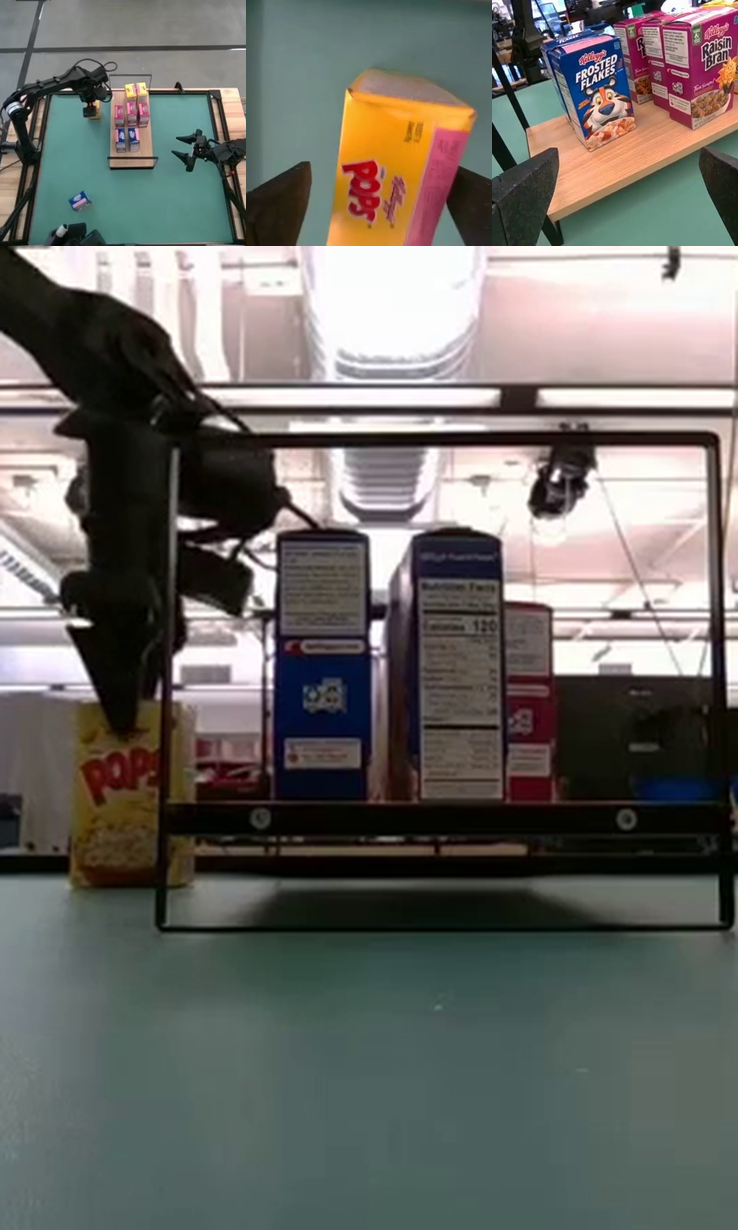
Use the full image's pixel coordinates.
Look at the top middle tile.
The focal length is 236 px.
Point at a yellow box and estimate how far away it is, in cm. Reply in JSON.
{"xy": [397, 164], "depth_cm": 8.1}
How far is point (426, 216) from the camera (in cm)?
8.6
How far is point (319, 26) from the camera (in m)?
0.18
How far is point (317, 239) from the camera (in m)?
0.25
